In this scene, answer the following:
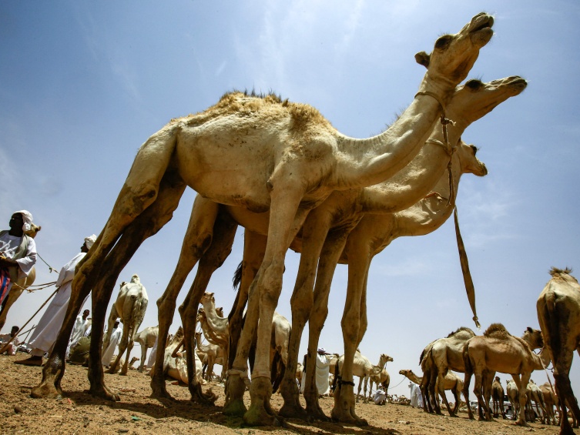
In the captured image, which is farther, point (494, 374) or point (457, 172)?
point (494, 374)

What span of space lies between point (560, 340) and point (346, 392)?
14.1ft

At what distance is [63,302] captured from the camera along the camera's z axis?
1083 centimetres

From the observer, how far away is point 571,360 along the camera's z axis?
313 inches

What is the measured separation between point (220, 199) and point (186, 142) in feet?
3.40

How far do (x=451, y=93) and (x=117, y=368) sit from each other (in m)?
12.2

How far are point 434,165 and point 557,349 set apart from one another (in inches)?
170

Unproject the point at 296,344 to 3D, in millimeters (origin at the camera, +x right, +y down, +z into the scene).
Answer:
(104, 1878, 6504)

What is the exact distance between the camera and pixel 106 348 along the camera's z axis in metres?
15.5

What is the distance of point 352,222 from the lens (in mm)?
7365

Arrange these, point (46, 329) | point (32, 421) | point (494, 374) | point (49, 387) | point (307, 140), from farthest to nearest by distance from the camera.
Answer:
point (494, 374)
point (46, 329)
point (307, 140)
point (49, 387)
point (32, 421)

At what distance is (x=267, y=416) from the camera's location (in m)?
4.47

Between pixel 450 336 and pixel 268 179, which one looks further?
pixel 450 336

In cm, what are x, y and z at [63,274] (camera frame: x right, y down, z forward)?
(-561, 141, 1103)

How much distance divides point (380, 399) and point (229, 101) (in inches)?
957

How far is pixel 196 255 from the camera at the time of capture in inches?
301

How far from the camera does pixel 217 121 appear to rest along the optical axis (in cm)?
657

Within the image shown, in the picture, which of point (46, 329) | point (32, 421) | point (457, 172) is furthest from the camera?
point (46, 329)

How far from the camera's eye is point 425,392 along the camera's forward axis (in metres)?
17.5

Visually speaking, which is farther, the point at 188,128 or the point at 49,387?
the point at 188,128

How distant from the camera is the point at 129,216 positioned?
6.29 m

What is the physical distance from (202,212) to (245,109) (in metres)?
2.17

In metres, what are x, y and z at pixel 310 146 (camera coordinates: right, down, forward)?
(0.27, -0.93, 5.75)
